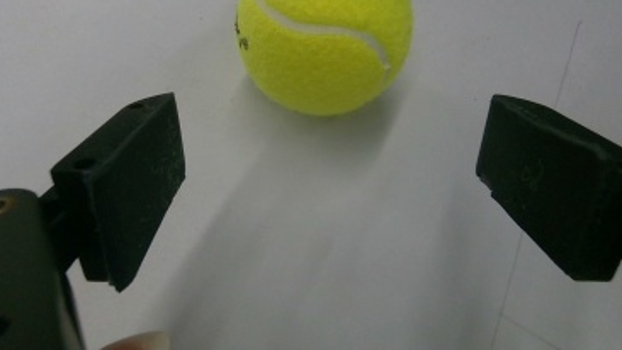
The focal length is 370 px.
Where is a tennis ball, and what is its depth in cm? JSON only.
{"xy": [323, 22], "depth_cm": 11.2}
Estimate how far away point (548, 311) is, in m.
0.13
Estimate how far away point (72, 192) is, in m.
0.07
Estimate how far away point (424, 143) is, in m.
0.16
